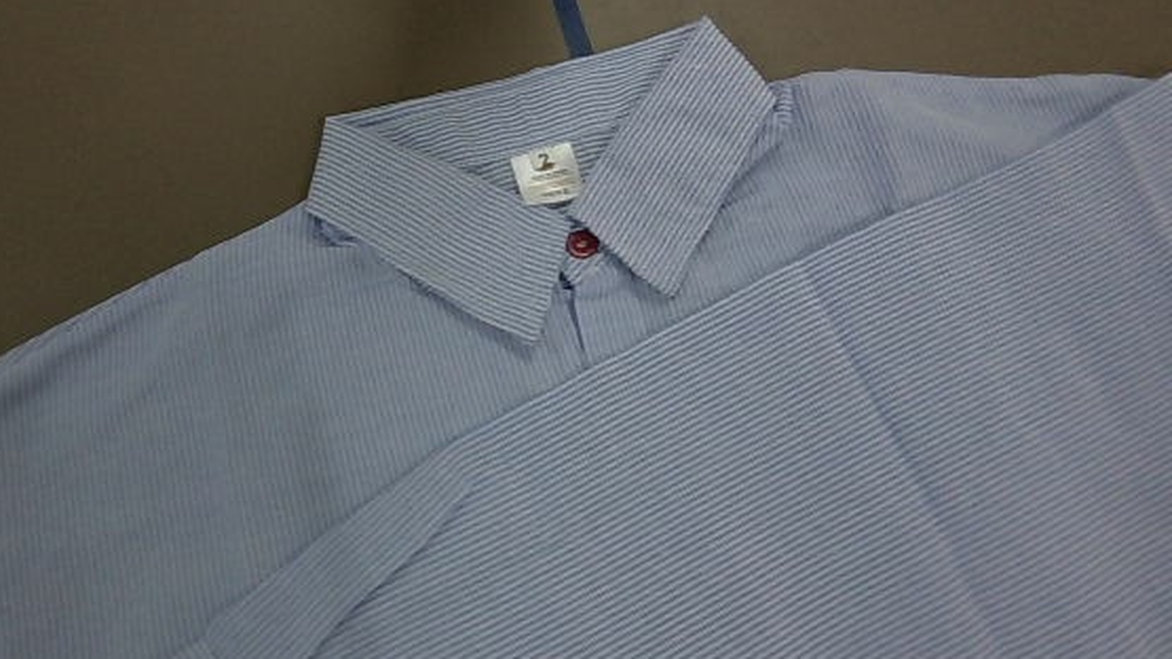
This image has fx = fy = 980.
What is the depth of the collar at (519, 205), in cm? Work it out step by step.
Real span ≈ 15.8 cm
Edge pixels: (370, 245), (753, 145)
Span in pixels = √((753 - 370)² + (245 - 145)²) = 396 px
Depth = focal length · real span / span in pixels = 980 · 15.8 / 396 = 39.1 cm
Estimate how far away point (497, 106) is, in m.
0.407
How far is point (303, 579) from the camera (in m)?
0.344
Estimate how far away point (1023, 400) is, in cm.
36.4
